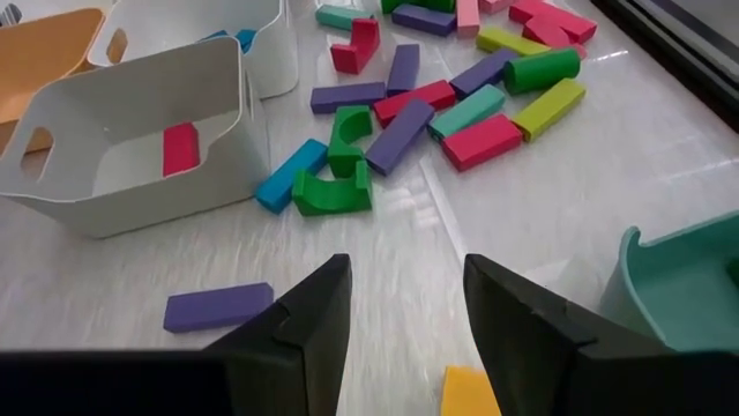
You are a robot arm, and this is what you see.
If the photo were rotated 90 degrees clockwise, would the purple block at pixel (217, 309) appear below or above the yellow block at pixel (470, 391)? -> above
If the yellow block at pixel (470, 391) were shoved straight toward the purple block at pixel (217, 309), which way would it slide in the camera's view, right or left? -> left
